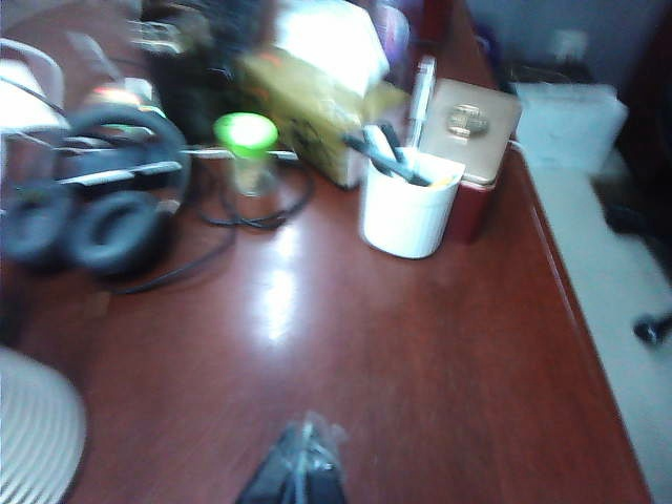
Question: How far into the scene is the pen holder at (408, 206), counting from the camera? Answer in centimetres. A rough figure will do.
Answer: 43 cm

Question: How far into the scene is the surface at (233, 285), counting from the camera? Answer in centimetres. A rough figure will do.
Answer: 47 cm

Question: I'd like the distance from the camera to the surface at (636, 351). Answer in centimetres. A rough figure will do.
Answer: 130 cm

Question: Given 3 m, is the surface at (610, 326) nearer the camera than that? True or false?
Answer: True

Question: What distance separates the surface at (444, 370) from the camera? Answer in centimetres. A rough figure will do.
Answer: 42 cm

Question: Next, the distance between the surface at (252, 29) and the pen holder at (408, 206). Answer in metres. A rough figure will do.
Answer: 0.31 m

